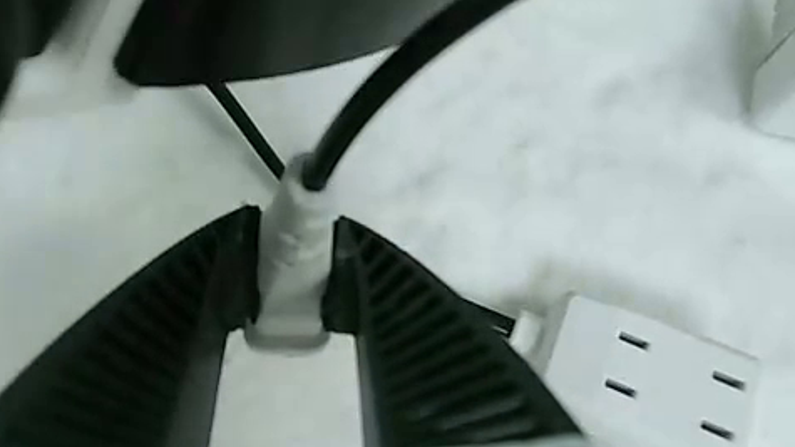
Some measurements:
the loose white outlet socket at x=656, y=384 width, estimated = 3.2 cm
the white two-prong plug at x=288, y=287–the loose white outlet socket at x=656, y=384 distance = 10.8 cm
